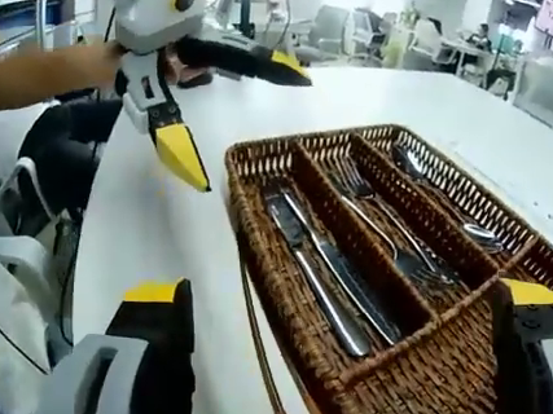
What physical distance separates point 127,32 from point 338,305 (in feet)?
0.901

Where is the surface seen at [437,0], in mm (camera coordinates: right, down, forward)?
(2881, -3920, 3427)

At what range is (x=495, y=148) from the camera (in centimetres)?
42.2

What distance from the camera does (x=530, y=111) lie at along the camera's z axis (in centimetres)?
124.9

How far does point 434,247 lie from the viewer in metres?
0.238

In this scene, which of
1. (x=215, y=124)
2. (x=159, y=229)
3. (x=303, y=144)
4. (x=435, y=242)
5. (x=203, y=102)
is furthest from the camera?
(x=203, y=102)

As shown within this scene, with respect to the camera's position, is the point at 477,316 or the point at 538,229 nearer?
the point at 477,316

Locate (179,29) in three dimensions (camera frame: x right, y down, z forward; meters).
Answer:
(-0.092, -0.144, 0.188)

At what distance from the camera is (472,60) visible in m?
2.816

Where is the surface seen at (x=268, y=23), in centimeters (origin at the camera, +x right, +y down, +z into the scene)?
(-13.4, -146.9, 188.2)

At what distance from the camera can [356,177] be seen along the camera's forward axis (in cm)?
32.8

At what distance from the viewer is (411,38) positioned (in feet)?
9.391

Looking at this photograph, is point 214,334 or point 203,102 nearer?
point 214,334

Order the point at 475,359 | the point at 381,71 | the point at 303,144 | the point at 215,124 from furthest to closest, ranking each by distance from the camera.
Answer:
1. the point at 381,71
2. the point at 215,124
3. the point at 303,144
4. the point at 475,359

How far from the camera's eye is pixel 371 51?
135.39 inches

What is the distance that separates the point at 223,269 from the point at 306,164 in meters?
0.142

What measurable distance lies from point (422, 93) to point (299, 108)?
1.327 ft

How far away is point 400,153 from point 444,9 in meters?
5.769

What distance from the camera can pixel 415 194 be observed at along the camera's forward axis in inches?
10.07

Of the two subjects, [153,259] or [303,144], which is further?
[303,144]

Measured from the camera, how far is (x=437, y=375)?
5.98 inches

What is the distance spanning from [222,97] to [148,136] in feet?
0.654

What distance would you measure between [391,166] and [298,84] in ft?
0.446
